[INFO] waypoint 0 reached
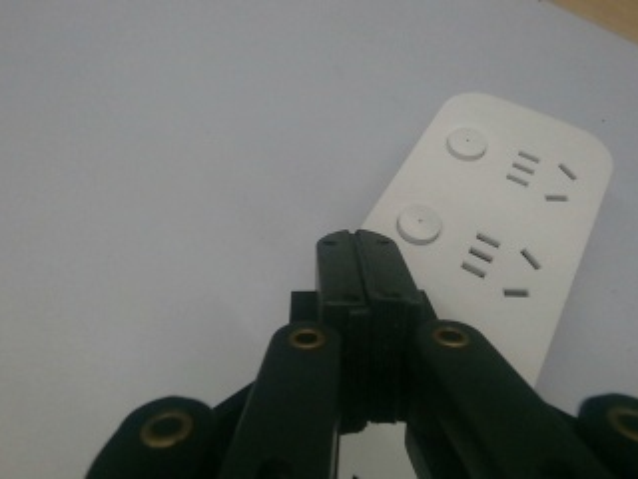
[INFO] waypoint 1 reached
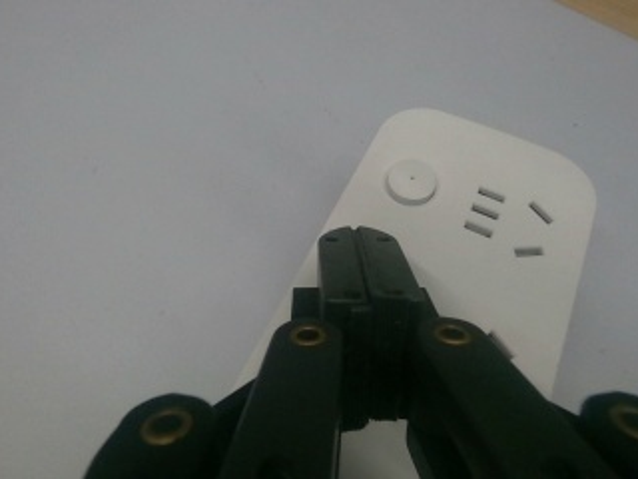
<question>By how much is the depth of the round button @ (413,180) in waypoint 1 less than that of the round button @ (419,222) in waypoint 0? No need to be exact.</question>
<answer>2 centimeters</answer>
